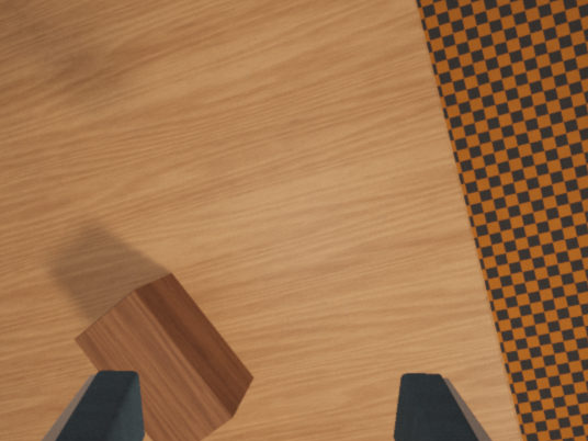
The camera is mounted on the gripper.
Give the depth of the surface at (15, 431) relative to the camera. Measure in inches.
12.0 in
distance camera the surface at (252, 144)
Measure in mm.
271 mm
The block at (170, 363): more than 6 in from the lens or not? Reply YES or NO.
YES
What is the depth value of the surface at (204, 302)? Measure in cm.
28.1 cm
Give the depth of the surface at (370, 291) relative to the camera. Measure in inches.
10.5 in
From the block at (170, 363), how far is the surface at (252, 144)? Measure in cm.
13.4 cm
